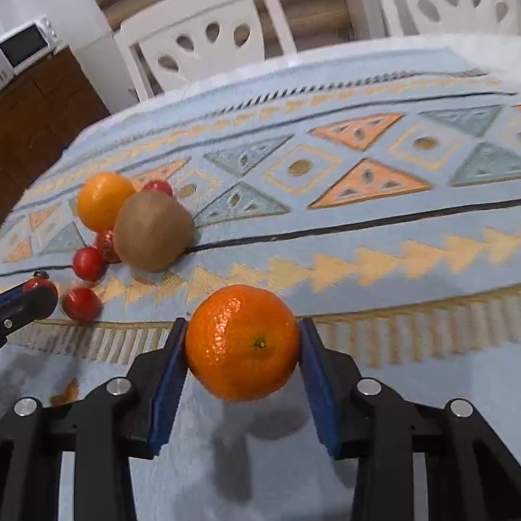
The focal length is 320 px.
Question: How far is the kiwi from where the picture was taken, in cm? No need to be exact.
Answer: 20

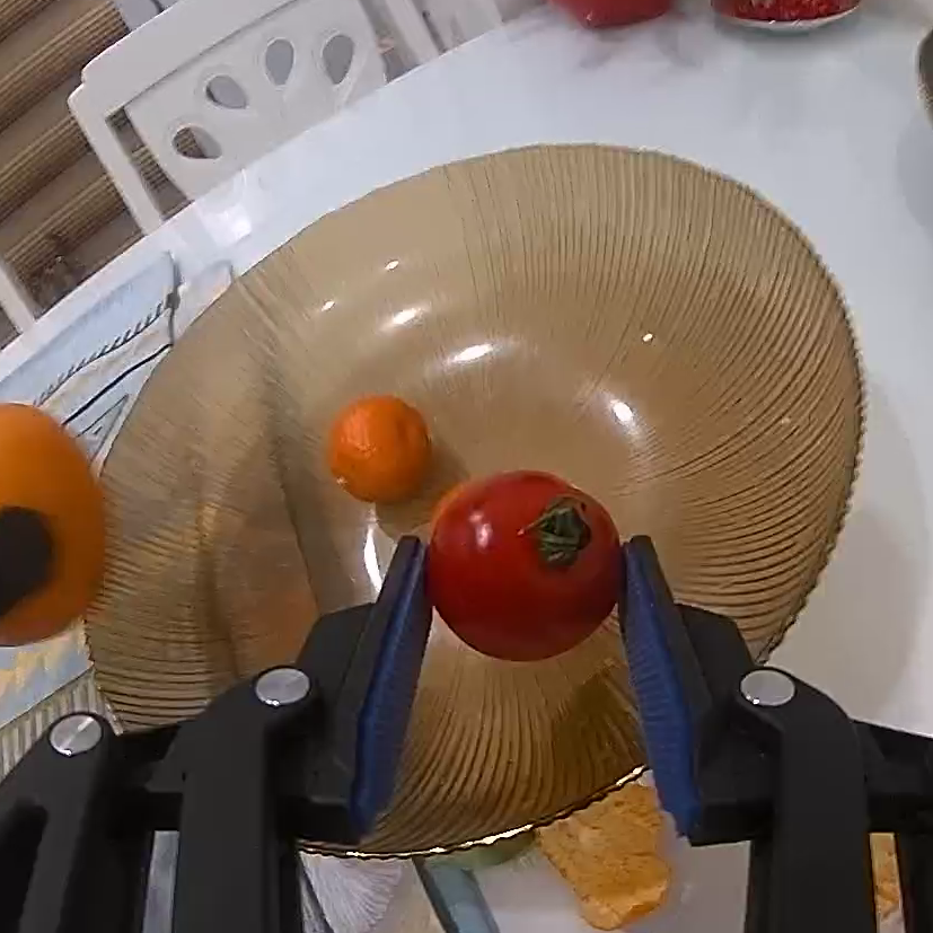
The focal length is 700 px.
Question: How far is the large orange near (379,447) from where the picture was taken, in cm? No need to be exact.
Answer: 26

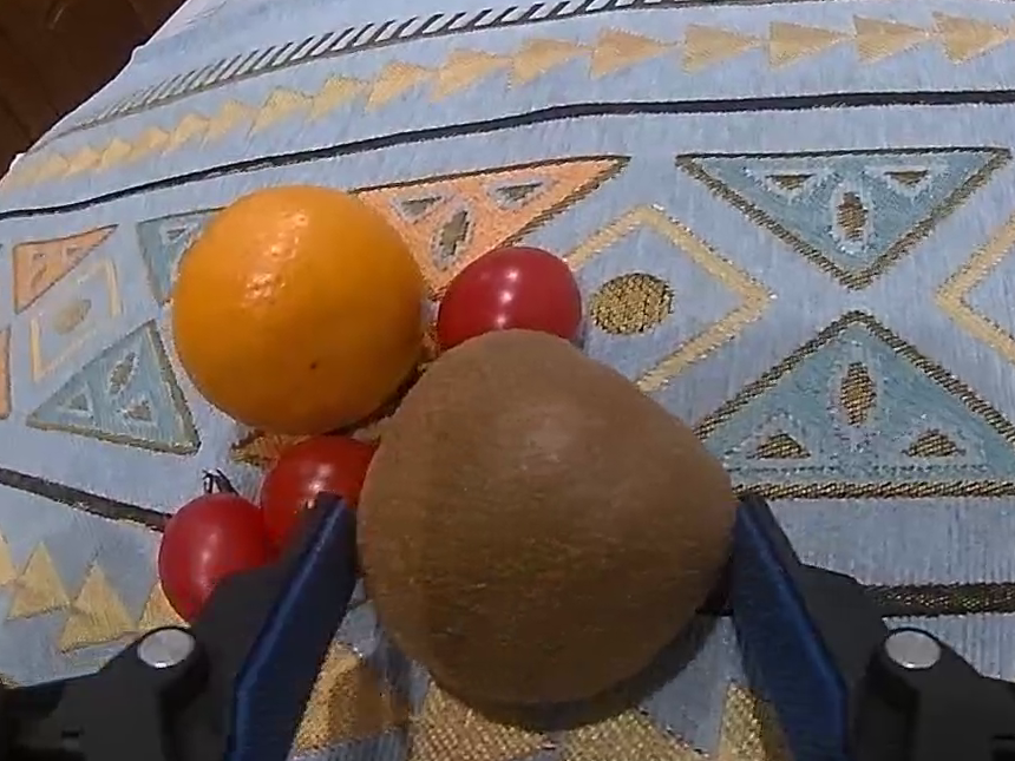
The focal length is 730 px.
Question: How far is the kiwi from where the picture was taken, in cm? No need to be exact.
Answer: 9

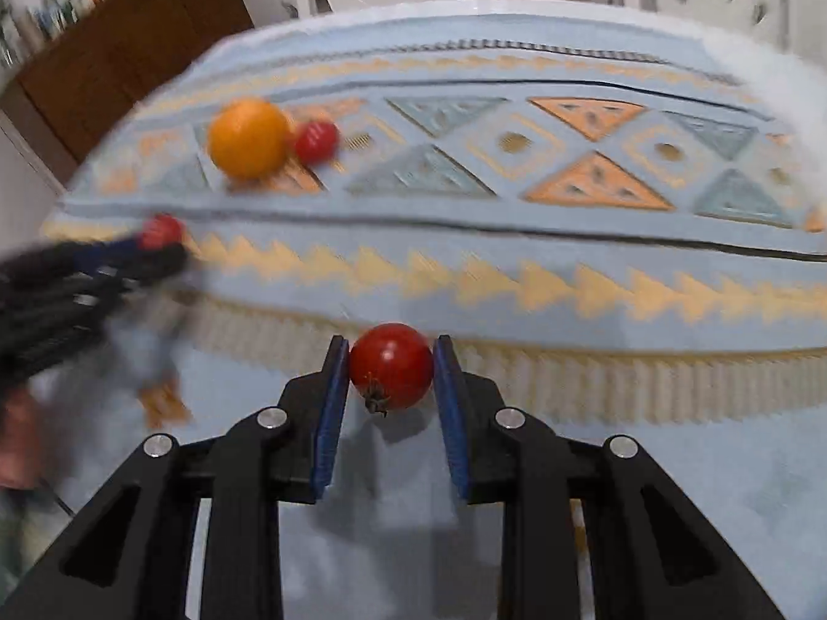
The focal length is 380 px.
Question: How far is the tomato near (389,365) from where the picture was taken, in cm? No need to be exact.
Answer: 11

